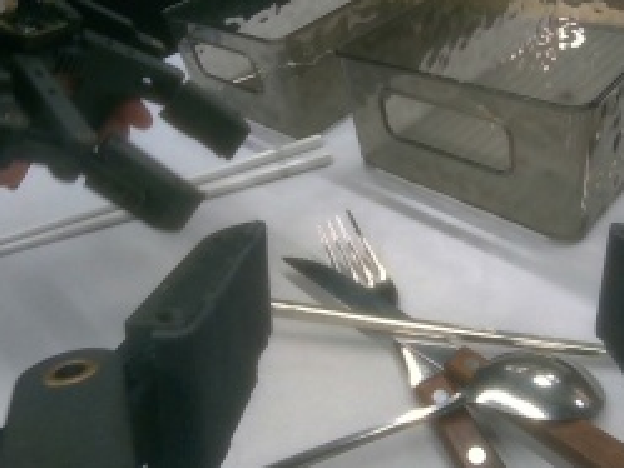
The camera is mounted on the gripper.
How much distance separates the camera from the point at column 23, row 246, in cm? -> 36.9
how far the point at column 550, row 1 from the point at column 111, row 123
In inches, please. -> 14.2
